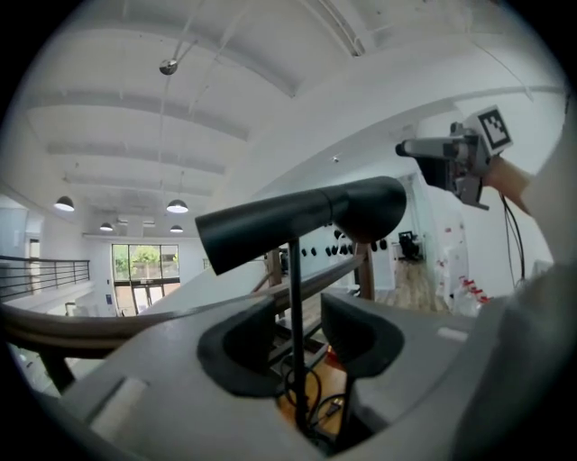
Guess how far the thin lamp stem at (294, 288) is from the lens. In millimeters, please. Around 134 mm.
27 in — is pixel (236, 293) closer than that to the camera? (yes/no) No
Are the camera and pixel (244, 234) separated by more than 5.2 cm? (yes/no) Yes
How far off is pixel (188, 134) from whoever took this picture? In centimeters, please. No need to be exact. Roughly 225 cm from the viewpoint.
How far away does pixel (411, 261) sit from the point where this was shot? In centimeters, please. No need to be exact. About 441 cm.
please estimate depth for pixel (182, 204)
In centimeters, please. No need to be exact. Approximately 286 cm.
